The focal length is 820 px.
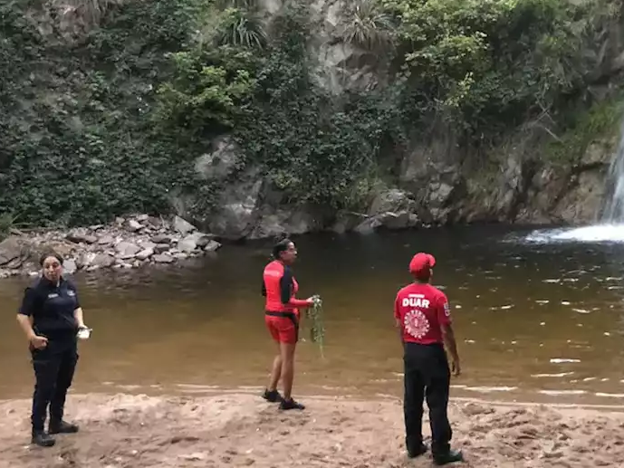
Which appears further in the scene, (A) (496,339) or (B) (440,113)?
(B) (440,113)

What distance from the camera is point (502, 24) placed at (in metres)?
24.8

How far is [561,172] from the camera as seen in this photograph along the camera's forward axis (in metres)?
24.7

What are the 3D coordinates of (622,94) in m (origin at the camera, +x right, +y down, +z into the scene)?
(9.35, -4.20, 24.50)

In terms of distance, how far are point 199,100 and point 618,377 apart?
15.6 metres

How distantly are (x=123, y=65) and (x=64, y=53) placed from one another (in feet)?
5.33

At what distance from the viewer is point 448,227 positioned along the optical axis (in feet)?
80.4

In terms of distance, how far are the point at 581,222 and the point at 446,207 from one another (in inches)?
158

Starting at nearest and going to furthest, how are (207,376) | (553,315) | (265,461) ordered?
(265,461) → (207,376) → (553,315)

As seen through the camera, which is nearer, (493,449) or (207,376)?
(493,449)

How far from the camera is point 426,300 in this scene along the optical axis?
19.7 feet

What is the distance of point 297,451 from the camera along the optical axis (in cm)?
655

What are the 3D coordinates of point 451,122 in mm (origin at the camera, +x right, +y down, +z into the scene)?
(4253, -3395, 24967)

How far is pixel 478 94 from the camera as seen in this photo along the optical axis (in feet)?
79.9

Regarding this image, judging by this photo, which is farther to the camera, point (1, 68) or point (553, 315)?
point (1, 68)

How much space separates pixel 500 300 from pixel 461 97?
1214 cm

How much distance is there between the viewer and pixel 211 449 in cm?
668

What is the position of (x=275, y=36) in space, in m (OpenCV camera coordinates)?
(-1.04, -5.68, 23.68)

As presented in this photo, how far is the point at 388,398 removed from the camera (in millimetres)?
8226

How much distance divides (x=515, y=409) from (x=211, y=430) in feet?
8.86

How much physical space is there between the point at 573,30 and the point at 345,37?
682 centimetres

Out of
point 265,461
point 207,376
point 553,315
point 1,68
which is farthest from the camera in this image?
point 1,68

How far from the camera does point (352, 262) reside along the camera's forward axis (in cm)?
1790
